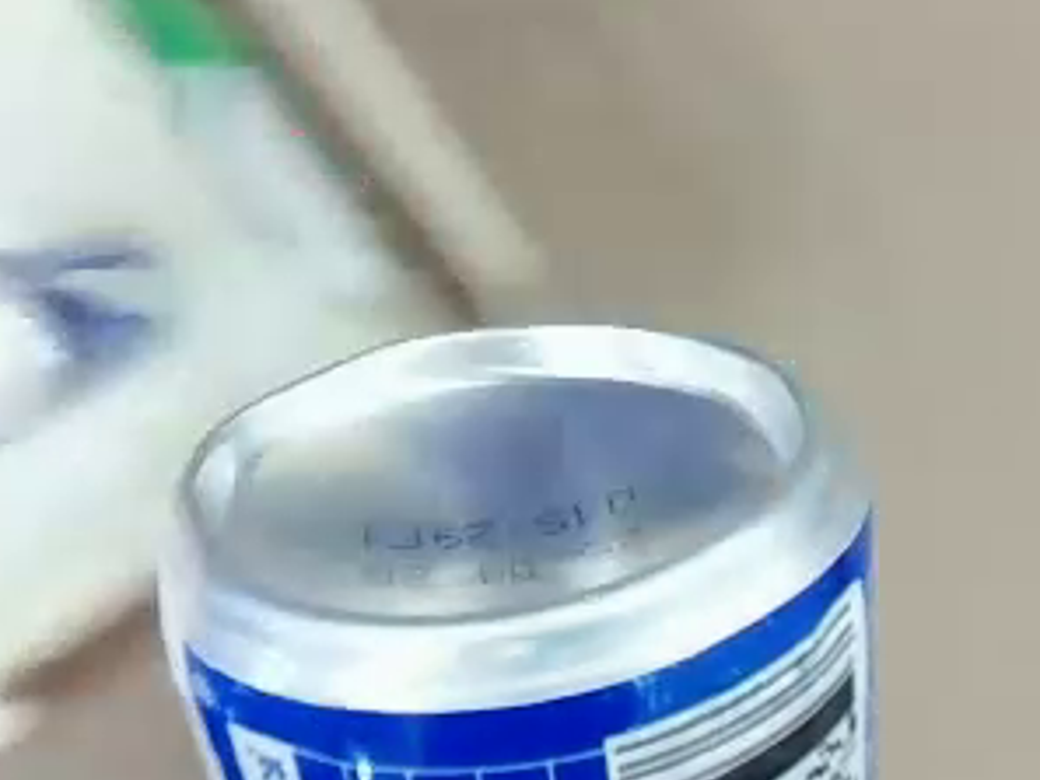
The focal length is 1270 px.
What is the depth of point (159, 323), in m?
0.442
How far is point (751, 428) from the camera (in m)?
0.097
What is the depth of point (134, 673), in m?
0.473
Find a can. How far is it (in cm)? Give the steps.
Location: (19, 330)
Opposite edges: (0, 249), (58, 411)
Size in the image = √((58 - 0)² + (411 - 249)²) = 172 px
Actual size ≈ 6.3 cm
Distance from the camera = focal length · actual size / size in the image = 1270 · 6.3 / 172 = 46.5 cm
